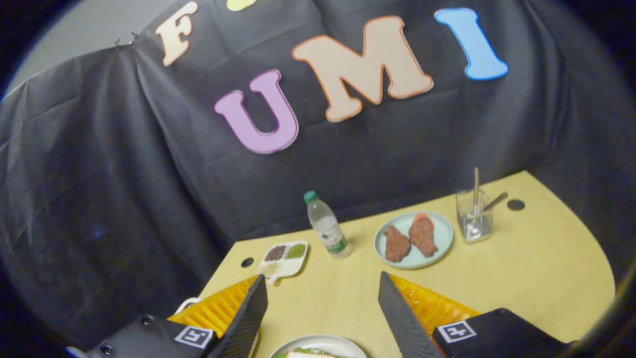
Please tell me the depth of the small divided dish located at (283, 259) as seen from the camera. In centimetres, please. 64.9
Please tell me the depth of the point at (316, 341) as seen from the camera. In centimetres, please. 32.7
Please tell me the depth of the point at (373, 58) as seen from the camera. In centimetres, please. 58.1
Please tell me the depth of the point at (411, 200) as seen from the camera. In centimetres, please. 76.3
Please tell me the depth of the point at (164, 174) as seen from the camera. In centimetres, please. 79.8
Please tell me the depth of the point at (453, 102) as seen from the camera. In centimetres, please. 58.4
